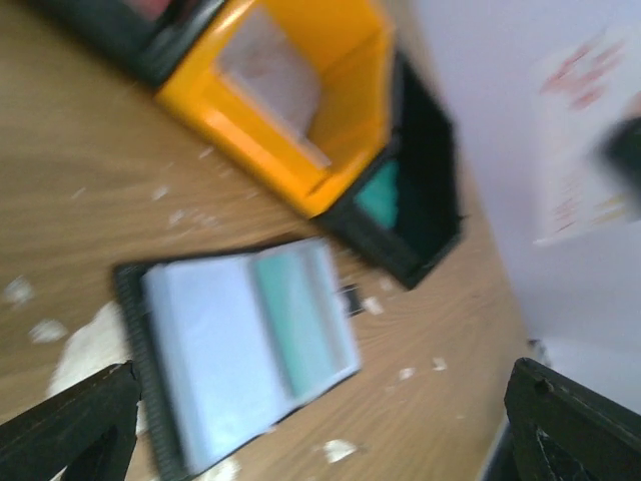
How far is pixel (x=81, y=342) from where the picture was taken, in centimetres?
16 centimetres
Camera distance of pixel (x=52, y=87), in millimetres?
184 millimetres
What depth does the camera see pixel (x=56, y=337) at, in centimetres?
16 centimetres
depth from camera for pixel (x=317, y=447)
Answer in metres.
0.25 metres
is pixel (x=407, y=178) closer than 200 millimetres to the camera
no
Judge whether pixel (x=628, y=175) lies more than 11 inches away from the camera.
no
